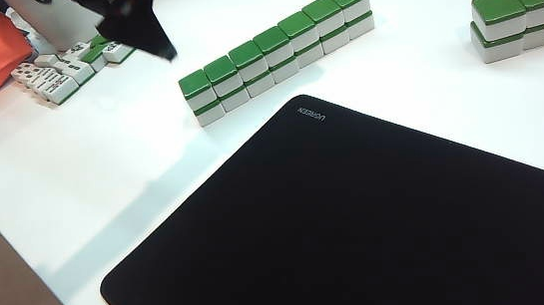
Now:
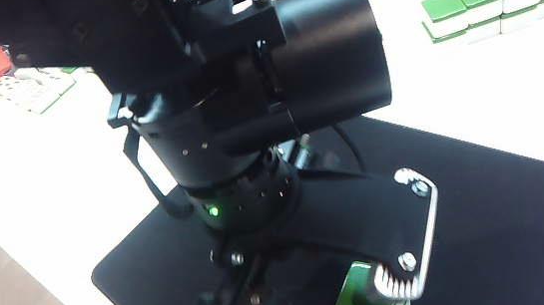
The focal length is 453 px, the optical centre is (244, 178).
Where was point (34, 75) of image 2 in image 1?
[54, 63]
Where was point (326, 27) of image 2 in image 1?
moved
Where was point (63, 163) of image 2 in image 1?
[78, 159]
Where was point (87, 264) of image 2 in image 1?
[96, 272]
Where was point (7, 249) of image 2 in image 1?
[17, 248]
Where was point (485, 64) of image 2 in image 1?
[543, 73]
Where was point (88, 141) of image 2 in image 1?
[105, 136]
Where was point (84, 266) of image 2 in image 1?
[93, 274]
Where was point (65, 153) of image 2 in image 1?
[81, 148]
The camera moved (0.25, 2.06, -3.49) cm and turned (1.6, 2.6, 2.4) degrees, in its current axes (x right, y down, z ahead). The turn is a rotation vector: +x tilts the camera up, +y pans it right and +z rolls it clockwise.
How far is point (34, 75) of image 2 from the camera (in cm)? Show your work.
Match in image 1: (54, 63)
Lens distortion: small
Corrected for the turn = (54, 63) rotated by (-1.6, -2.6, -2.4) degrees = (26, 83)
Disparity in x = 26 - 34 = -8 px, too small to triangulate
Estimated depth ≈ 81.2 cm
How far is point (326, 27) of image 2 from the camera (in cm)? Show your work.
Match in image 1: it moved, so can't triangulate
Estimated depth ≈ 16.7 cm
